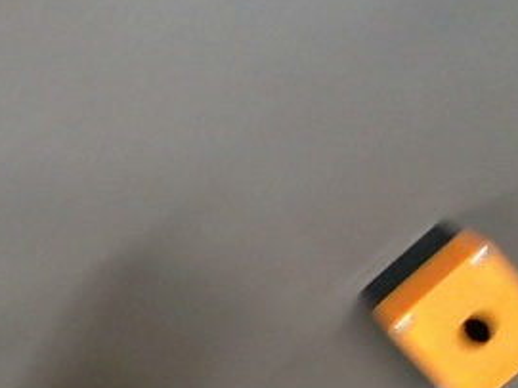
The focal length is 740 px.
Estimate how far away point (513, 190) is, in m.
0.482
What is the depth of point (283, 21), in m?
0.452
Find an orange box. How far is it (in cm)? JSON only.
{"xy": [455, 306], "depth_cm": 43.2}
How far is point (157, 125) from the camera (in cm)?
46.3
